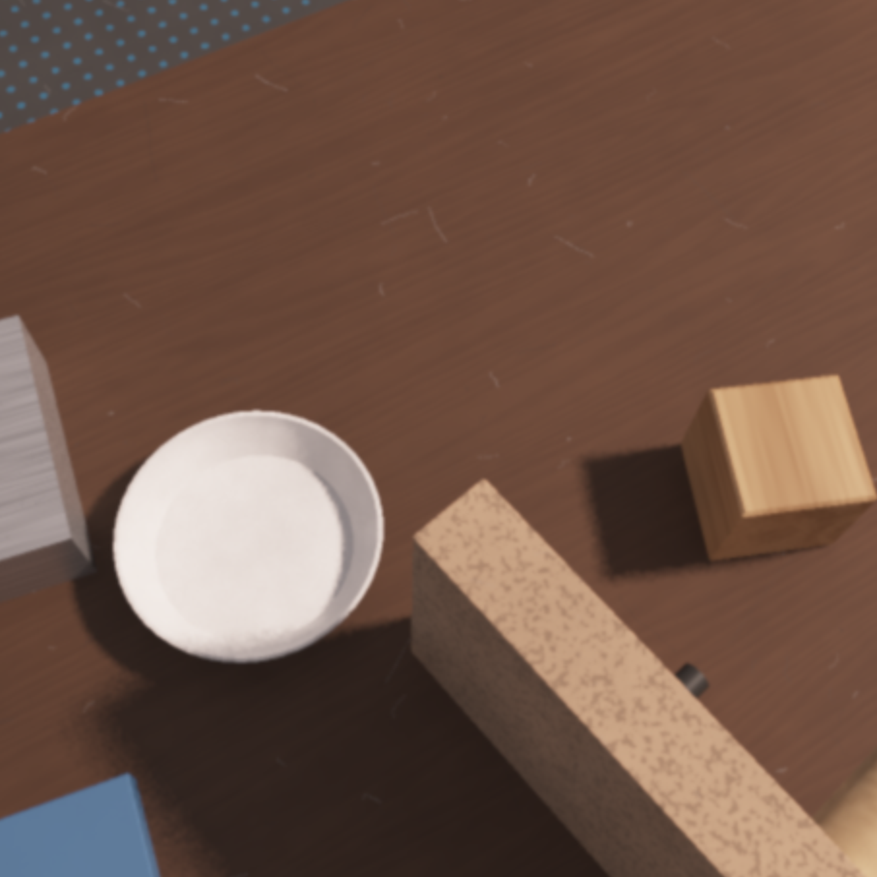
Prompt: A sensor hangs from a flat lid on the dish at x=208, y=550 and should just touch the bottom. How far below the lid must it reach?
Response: 1.5 cm

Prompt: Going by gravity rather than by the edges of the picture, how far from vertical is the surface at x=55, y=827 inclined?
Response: 90°

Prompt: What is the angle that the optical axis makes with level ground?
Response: 65°

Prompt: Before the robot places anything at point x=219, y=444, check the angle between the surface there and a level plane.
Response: 56°

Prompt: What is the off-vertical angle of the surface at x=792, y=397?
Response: 90°

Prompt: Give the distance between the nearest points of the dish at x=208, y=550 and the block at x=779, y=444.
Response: 11.4 cm

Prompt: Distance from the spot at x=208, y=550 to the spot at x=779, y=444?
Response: 19.8 cm

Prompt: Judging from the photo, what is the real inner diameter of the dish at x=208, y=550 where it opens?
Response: 8.6 cm

